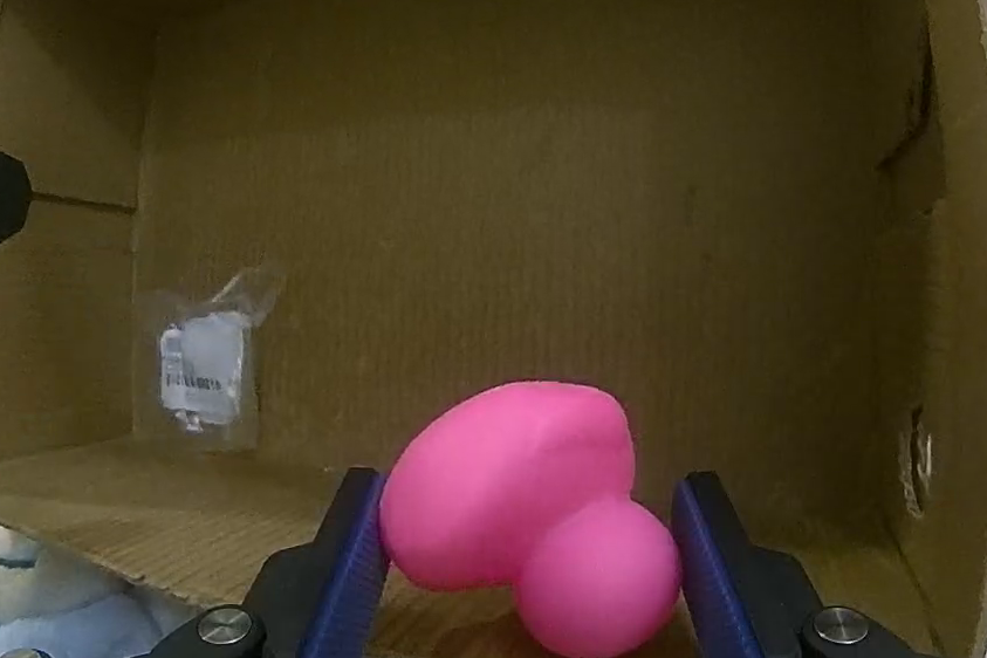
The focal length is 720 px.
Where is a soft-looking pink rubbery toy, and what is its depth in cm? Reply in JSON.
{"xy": [513, 487], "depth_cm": 9.9}
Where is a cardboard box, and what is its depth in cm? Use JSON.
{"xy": [571, 27], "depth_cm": 20.7}
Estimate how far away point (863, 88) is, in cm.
18.0
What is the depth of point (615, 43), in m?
0.203
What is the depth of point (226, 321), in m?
0.236
